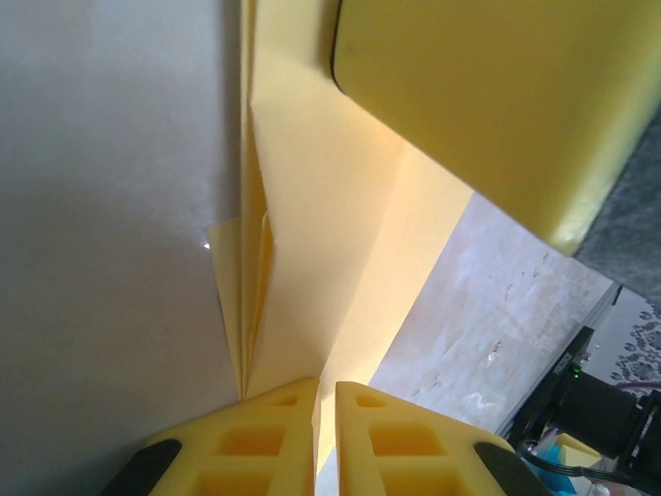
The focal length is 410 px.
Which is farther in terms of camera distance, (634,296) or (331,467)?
(634,296)

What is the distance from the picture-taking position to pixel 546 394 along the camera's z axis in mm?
363

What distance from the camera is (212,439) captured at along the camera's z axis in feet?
0.215

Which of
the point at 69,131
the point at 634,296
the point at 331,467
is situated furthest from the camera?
the point at 634,296

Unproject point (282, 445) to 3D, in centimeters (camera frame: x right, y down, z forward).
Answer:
(-0.7, 3.1, 6.4)

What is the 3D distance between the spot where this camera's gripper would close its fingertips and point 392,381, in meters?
0.040

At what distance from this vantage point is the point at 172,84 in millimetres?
48

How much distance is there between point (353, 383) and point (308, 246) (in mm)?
34

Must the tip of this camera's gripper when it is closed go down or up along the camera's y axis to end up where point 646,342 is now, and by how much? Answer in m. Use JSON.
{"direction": "down", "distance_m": 0.103}

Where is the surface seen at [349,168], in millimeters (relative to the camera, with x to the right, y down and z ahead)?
(5, -15, 73)

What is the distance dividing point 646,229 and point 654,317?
28.29 inches

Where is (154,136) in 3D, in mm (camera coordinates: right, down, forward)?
(-20, -14, 49)

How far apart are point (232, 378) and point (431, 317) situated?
7.5 cm

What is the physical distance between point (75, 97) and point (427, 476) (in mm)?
65

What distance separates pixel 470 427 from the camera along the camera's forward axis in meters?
0.069

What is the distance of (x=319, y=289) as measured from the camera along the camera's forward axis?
80 millimetres

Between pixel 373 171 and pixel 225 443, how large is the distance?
5.6cm

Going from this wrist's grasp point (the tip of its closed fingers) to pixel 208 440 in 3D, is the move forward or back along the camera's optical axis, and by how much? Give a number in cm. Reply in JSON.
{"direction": "back", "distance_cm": 2.9}

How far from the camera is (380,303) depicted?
0.332 feet

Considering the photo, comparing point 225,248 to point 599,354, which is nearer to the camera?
point 225,248

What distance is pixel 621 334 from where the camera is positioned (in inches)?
24.69

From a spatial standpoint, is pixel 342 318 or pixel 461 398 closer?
pixel 342 318

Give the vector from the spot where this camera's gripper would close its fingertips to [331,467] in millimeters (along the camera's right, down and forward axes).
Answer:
(1, 29, 25)

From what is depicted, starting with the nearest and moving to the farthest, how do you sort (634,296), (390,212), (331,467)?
(390,212) < (331,467) < (634,296)

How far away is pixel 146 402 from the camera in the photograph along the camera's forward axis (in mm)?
62

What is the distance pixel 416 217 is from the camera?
0.321ft
